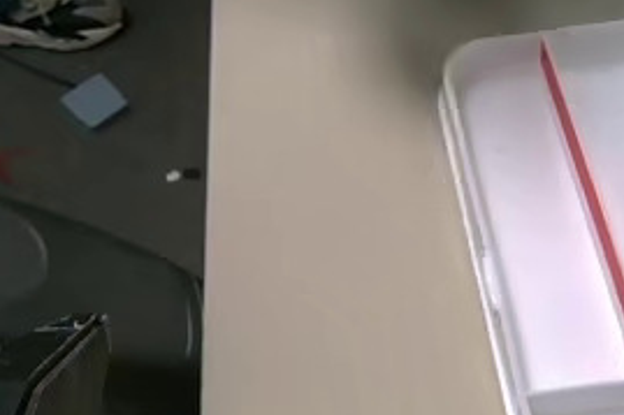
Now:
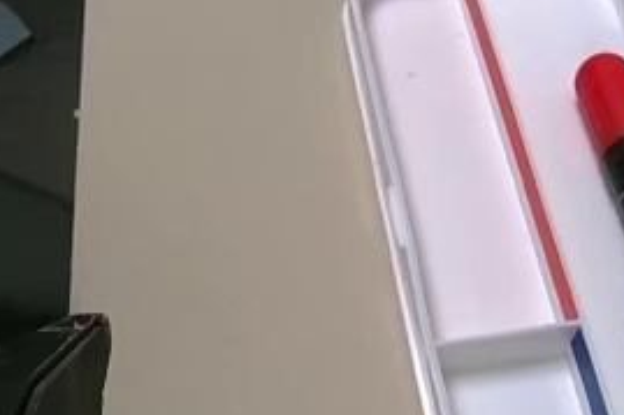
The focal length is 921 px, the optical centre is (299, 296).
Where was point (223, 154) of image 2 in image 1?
[334, 226]
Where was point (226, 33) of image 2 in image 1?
[334, 119]
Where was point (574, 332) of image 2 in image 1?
out of view
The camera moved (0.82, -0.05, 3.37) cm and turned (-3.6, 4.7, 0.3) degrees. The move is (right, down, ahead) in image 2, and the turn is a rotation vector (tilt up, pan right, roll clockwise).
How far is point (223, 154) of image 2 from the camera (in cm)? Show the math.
Same point in image 1: (334, 226)
Lens distortion: small
With the camera's turn undone = (334, 226) rotated by (3.6, -4.7, -0.3) degrees = (258, 167)
Disparity in x = 258 - 223 = 35 px
Pixels from centre = 258 - 299 = -41 px
Depth = (focal length * move right - pixels from centre * move ahead) / disparity = (921 * 0.82 - (-41) * 3.37) / 35 = (755.22 - (-138.17)) / 35 = 893.39 / 35 = 25.5 cm
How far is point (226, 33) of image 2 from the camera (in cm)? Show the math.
Same point in image 1: (334, 119)
Lens distortion: small
With the camera's turn undone = (334, 119) rotated by (3.6, -4.7, -0.3) degrees = (257, 58)
Disparity in x = 257 - 226 = 31 px
Pixels from centre = 257 - 299 = -42 px
Depth = (focal length * move right - pixels from centre * move ahead) / disparity = (921 * 0.82 - (-42) * 3.37) / 31 = (755.22 - (-141.54)) / 31 = 896.76 / 31 = 28.9 cm
